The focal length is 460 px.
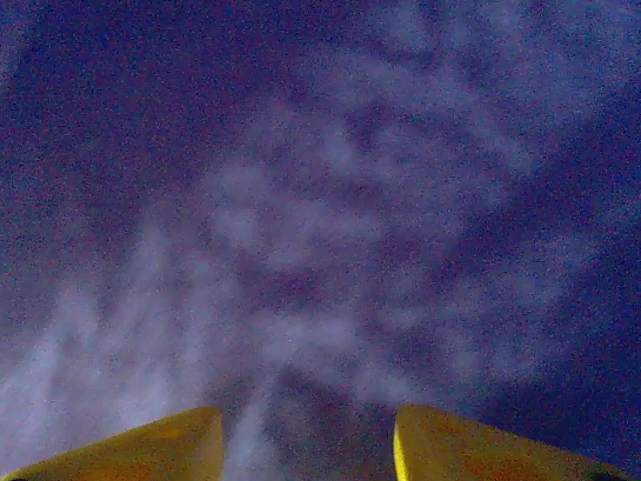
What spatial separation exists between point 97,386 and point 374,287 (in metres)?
0.068

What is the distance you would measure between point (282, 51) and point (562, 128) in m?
0.080

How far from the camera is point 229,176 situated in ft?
0.398

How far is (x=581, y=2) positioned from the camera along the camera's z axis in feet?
0.457

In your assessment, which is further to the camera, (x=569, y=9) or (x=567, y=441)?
(x=569, y=9)

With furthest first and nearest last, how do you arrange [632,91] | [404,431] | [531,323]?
[632,91]
[531,323]
[404,431]

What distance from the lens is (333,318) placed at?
0.108m

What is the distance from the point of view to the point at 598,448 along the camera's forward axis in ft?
0.318

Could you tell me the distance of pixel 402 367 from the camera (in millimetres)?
103

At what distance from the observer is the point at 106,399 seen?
0.102 meters

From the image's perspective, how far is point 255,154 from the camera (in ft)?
0.405

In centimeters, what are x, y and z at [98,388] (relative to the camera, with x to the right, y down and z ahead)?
(-5.1, 3.4, 10.2)

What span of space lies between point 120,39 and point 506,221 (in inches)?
4.80

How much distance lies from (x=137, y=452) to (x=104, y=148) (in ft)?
0.281

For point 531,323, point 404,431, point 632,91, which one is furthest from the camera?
point 632,91

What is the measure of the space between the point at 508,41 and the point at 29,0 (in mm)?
148

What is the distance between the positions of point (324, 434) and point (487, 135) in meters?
0.086

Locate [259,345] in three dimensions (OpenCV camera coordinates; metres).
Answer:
(-0.014, 0.024, 0.106)

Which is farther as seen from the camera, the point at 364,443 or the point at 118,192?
the point at 118,192

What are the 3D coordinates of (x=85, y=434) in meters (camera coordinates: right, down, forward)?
(-0.052, 0.043, 0.099)

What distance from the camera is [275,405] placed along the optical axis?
101 mm

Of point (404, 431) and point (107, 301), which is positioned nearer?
point (404, 431)

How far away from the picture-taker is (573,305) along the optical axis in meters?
0.108
